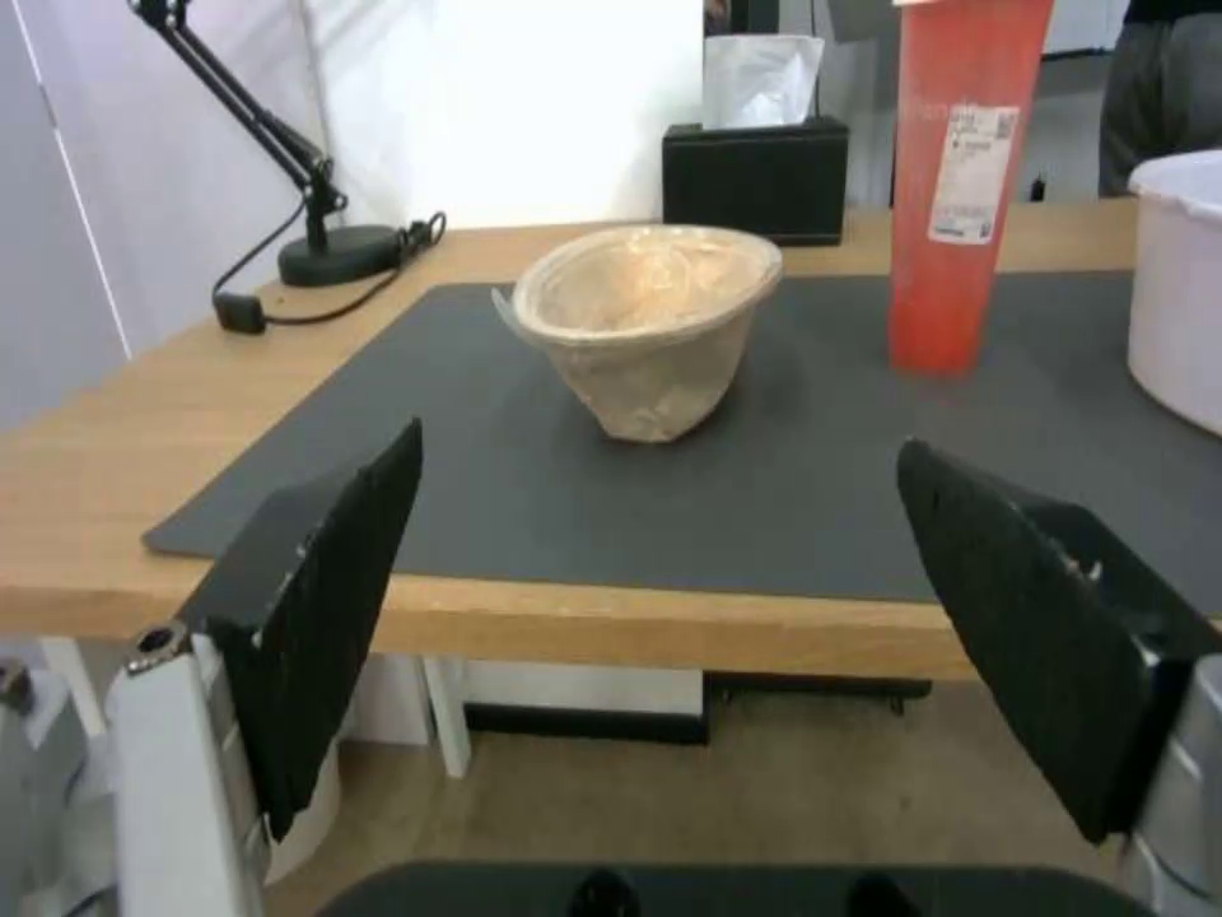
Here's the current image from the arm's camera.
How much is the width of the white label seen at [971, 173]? 1.5 inches.
